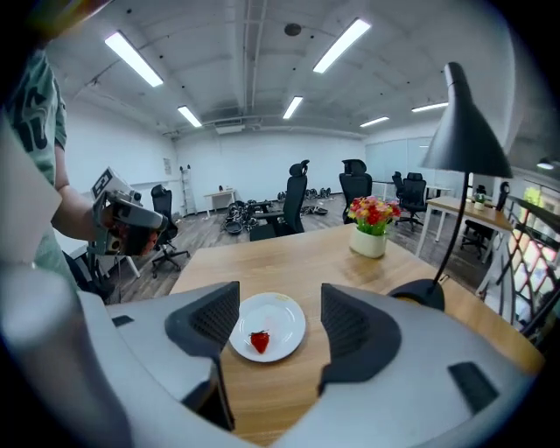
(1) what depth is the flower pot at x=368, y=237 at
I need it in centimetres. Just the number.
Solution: 37.9
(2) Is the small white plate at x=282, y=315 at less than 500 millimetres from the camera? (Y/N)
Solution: Y
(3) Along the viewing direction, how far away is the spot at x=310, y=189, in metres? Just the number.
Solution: 5.534
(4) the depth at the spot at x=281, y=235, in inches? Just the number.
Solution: 45.2
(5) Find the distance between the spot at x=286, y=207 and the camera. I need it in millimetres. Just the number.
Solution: 1504
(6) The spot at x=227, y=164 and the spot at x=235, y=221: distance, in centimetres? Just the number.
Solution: 286.5
